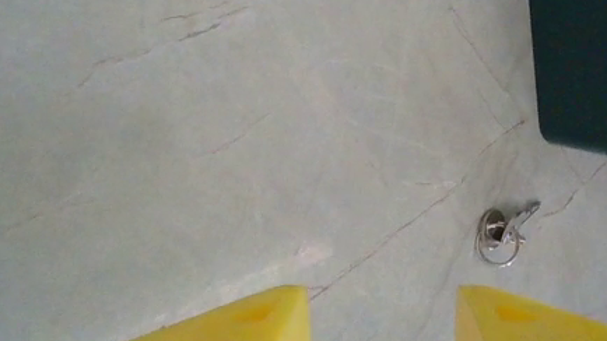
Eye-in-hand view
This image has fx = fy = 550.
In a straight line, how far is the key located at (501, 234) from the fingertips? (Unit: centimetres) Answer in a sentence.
The gap from the gripper tips to the key located at (501, 234) is around 12.4 centimetres.
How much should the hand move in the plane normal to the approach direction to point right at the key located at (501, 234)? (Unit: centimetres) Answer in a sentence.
In the tool frame, pointing the fingers straight at the key located at (501, 234) calls for a shift of 4.6 centimetres to the right and 6.2 centimetres down.
